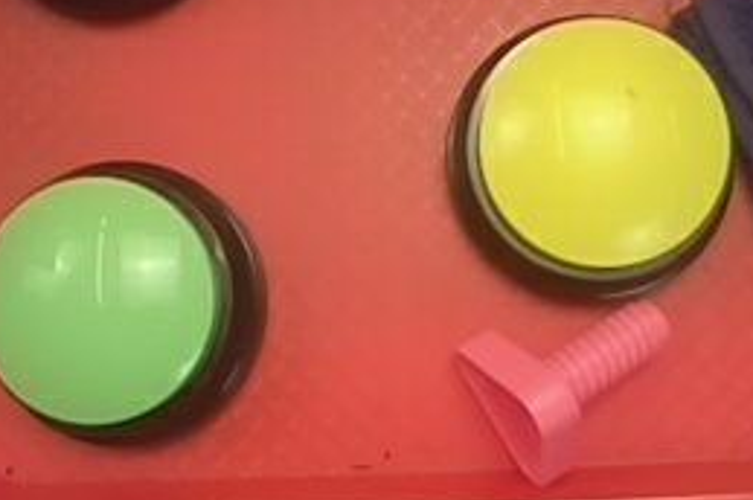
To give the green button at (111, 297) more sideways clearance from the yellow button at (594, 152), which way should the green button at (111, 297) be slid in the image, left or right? Left.
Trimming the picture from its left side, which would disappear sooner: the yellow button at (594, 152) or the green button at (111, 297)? The green button.
